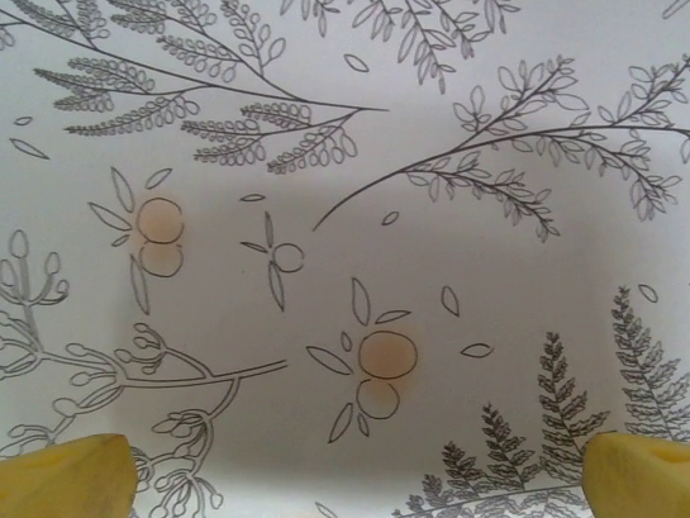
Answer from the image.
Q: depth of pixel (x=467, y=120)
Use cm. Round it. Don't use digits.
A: eleven centimetres
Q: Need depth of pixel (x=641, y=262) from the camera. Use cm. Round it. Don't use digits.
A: ten centimetres
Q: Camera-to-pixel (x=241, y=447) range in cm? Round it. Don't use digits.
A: eleven centimetres
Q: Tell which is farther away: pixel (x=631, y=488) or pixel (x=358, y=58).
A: pixel (x=358, y=58)
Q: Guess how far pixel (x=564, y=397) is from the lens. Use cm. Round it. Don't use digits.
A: eleven centimetres
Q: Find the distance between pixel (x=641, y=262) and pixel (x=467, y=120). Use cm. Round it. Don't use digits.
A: five centimetres
